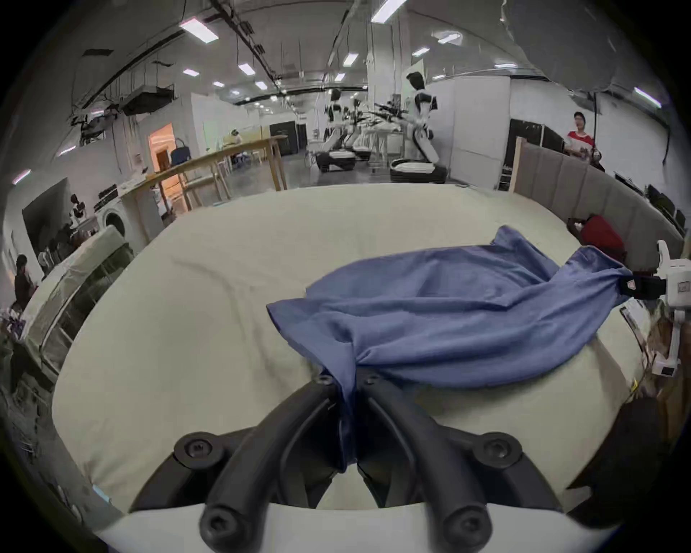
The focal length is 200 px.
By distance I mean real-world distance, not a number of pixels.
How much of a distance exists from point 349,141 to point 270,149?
3.49 metres

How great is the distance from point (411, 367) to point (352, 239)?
0.37m

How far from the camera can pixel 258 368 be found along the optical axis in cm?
24.0

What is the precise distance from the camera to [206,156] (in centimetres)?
118.9

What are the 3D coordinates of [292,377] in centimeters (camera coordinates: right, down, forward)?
(-6.6, 12.5, 23.2)

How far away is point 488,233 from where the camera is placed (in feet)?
1.68

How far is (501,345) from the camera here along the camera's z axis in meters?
0.16

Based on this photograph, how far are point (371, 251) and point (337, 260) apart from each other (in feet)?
0.27

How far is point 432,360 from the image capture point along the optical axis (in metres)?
0.16

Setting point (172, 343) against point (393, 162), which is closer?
point (172, 343)

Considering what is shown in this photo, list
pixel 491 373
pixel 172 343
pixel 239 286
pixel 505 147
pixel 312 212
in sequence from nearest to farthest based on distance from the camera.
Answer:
pixel 491 373, pixel 172 343, pixel 239 286, pixel 312 212, pixel 505 147

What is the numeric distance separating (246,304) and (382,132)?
3957 mm

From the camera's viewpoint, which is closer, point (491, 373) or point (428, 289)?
point (491, 373)

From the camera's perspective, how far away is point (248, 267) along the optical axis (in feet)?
1.39

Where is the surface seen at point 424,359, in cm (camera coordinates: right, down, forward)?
(6.7, 7.0, 15.8)

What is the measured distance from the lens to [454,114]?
2.19 m

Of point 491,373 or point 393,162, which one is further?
point 393,162

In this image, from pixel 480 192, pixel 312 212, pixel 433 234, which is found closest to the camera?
pixel 433 234

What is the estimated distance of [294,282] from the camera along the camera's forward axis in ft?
1.23

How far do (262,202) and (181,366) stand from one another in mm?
736

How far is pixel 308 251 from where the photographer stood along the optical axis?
0.46m

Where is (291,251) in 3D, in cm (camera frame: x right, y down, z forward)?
(-12.7, -6.1, 46.3)

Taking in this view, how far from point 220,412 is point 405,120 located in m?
2.54
